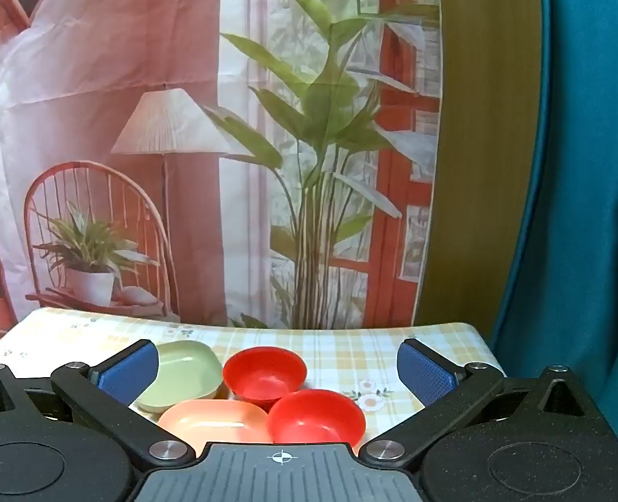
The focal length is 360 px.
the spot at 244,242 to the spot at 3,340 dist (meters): 0.551
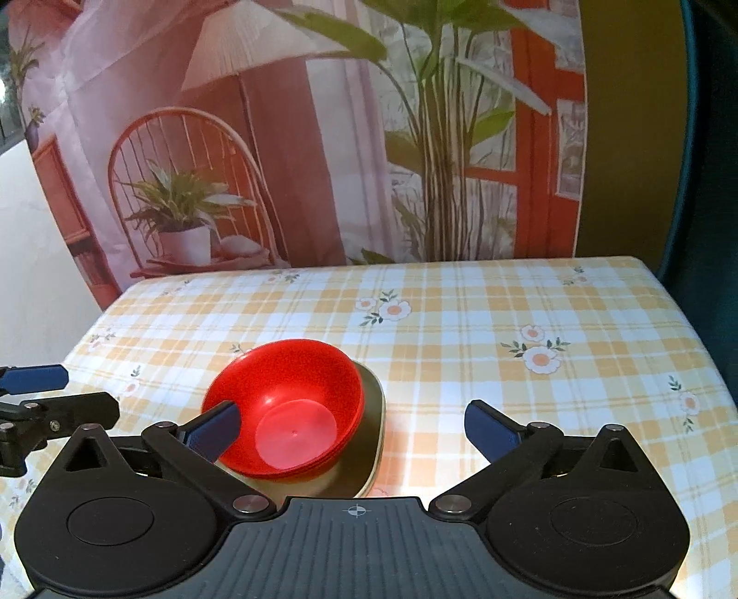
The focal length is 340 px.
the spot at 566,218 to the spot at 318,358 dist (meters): 0.432
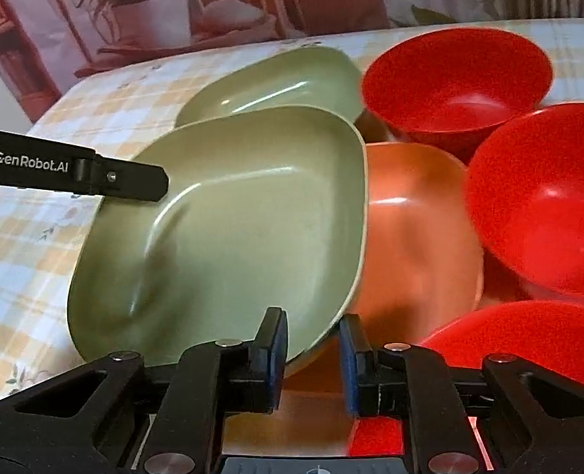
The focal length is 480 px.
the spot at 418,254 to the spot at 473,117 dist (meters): 0.116
